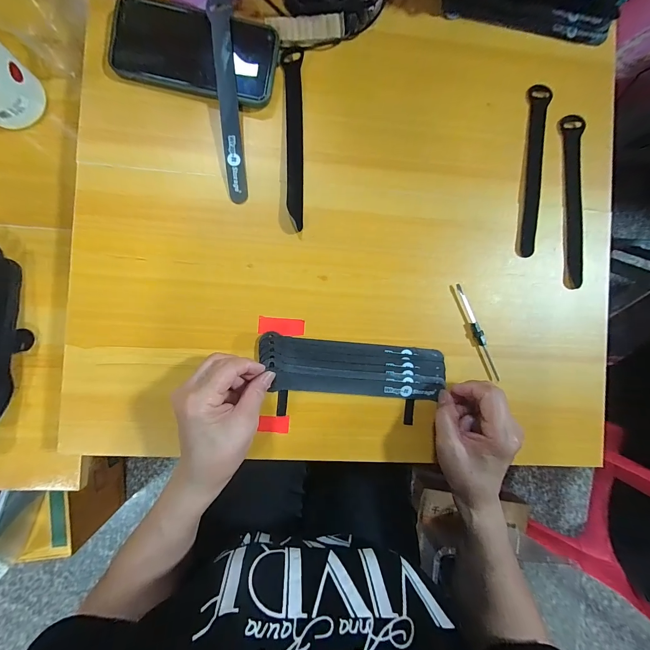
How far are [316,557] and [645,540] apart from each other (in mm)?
640

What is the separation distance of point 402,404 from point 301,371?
0.12 meters

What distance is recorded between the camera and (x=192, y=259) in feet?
1.06

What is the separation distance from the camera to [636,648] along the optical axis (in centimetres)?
103.2

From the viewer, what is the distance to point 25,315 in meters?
0.35

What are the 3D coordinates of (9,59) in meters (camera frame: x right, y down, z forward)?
(-0.319, -0.269, 0.313)

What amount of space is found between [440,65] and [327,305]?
12.31 inches

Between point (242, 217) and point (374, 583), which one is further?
point (242, 217)

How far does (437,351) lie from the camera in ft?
1.12

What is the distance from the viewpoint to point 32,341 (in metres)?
0.35

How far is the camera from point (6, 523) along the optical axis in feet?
1.87

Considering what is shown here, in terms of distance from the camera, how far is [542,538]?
765 mm

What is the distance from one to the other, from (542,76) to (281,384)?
462mm

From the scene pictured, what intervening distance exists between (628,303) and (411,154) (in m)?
0.68

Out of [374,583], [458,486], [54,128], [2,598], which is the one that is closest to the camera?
[374,583]

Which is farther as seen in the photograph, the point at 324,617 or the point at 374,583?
the point at 374,583

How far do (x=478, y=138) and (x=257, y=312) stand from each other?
322mm

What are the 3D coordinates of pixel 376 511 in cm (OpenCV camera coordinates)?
(6.3, 22.8, 38.0)

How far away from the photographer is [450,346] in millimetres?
349

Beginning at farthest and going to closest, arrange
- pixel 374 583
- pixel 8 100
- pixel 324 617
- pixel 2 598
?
pixel 2 598 → pixel 8 100 → pixel 374 583 → pixel 324 617

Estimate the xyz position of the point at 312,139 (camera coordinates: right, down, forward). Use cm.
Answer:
(-1.4, -20.2, 33.8)

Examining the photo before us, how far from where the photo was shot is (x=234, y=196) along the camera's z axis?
1.080 feet

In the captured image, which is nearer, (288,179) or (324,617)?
(324,617)
